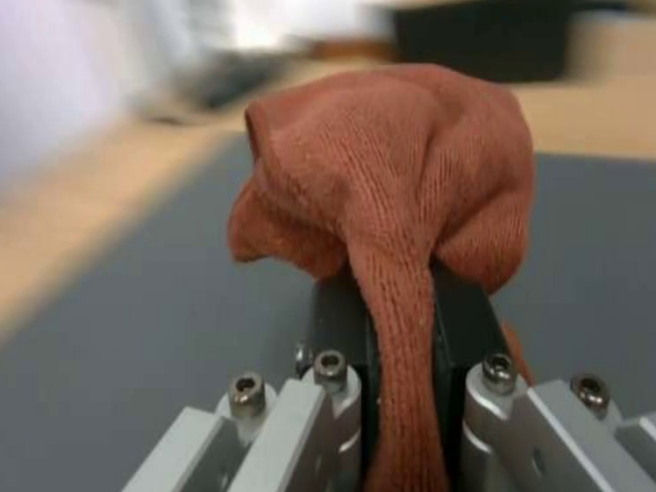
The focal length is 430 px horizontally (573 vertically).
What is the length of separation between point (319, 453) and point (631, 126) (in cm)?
41.7

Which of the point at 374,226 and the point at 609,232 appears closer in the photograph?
the point at 374,226

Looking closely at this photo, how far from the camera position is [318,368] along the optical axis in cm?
8.7

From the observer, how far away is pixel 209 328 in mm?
350

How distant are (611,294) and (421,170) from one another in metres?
0.202

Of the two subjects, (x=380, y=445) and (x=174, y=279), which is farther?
(x=174, y=279)

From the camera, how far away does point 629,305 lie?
9.46 inches

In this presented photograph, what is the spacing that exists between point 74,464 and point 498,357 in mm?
305

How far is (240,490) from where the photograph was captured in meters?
0.063

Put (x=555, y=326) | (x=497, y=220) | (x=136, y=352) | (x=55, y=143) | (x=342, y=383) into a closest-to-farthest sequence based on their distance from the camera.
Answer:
1. (x=342, y=383)
2. (x=497, y=220)
3. (x=555, y=326)
4. (x=136, y=352)
5. (x=55, y=143)

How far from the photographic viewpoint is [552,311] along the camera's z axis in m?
0.257

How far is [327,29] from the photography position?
0.821m

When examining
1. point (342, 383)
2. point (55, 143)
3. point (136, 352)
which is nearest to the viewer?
point (342, 383)

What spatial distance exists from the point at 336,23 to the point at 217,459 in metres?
0.801

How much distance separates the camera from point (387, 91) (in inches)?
5.02

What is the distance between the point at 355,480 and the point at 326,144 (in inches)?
2.56

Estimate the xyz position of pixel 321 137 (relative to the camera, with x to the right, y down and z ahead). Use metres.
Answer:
(-0.002, -0.023, 0.119)

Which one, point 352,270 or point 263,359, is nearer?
point 352,270

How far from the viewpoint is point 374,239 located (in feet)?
0.341

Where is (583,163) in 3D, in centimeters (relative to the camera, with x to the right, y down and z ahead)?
(21.8, -5.3, 34.9)

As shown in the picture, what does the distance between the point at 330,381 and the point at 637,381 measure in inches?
8.01

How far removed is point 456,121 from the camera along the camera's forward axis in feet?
0.441

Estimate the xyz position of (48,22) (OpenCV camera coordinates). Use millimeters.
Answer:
(-497, -299, 790)
